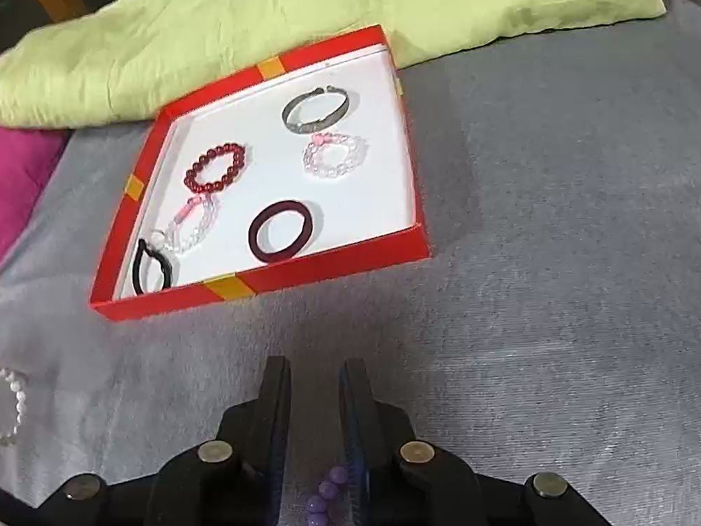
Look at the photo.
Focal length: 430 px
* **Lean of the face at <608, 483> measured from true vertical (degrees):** 90
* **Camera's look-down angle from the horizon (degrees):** 51
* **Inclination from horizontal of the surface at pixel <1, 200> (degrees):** 54
